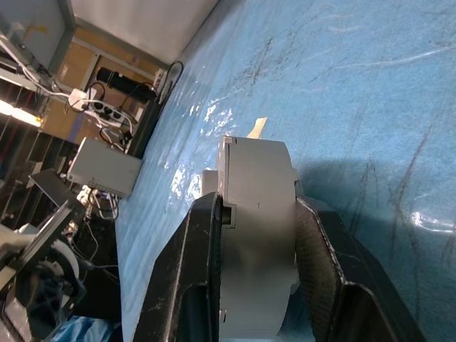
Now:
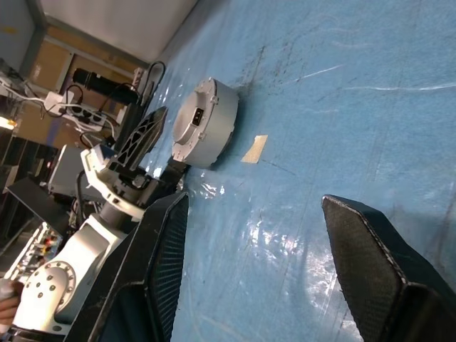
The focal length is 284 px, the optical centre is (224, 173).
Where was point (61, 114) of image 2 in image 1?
[83, 109]
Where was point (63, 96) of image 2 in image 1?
[87, 93]
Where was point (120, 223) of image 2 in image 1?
hidden
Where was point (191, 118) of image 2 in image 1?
moved
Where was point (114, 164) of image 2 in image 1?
moved
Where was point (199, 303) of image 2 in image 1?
hidden
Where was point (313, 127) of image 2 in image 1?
[306, 105]
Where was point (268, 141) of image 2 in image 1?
[267, 122]
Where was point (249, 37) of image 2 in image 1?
[258, 31]
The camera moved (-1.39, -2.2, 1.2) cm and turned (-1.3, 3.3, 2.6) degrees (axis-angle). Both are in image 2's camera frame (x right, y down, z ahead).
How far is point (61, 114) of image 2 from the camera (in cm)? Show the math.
In image 1: (83, 109)
Lens distortion: small
Corrected for the turn = (83, 109) rotated by (1.3, -3.3, -2.6) degrees = (58, 107)
Parallax in y = 107 - 114 = -7 px, too small to triangulate
Depth by eye ~ 87.8 cm
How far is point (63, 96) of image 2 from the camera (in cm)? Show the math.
In image 1: (87, 93)
Lens distortion: small
Corrected for the turn = (87, 93) rotated by (1.3, -3.3, -2.6) degrees = (61, 90)
Parallax in y = 90 - 96 = -6 px, too small to triangulate
Depth by eye ~ 87.7 cm
